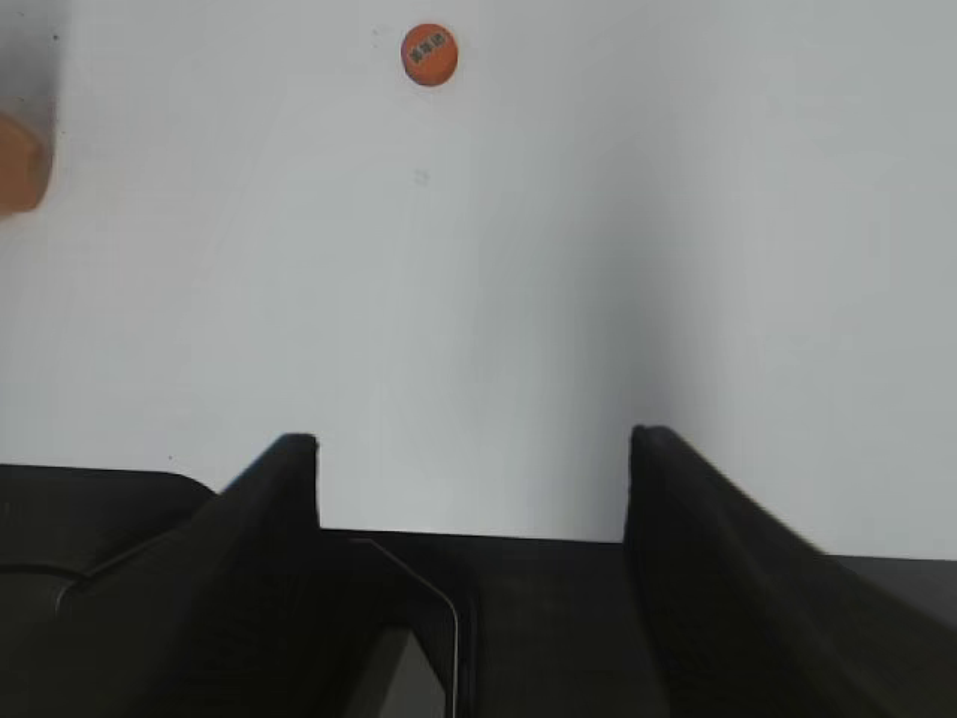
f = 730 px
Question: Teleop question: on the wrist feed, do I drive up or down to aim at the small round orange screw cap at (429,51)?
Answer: up

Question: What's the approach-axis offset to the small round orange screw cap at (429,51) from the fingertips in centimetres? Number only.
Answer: 29.6

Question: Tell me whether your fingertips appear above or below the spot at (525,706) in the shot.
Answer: above

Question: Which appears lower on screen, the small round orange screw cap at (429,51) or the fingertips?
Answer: the fingertips

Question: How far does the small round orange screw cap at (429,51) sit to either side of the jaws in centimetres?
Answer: 1.7 left

